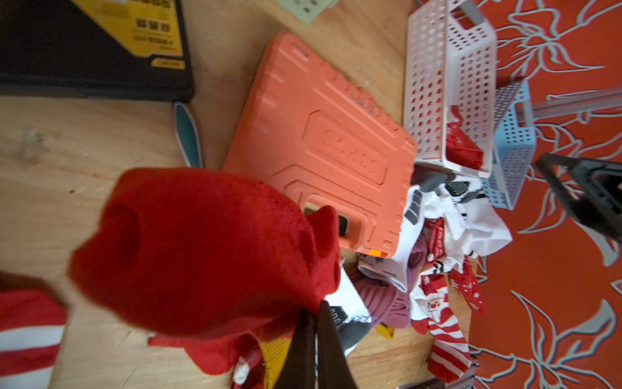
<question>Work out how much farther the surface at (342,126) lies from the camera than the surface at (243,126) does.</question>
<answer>2.2 in</answer>
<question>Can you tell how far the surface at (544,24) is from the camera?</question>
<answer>18.1 in</answer>
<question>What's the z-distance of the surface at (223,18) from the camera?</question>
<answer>9.4 in</answer>
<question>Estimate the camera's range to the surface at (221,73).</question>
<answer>9.4 in</answer>
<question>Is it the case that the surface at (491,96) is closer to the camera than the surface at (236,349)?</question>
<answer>No</answer>
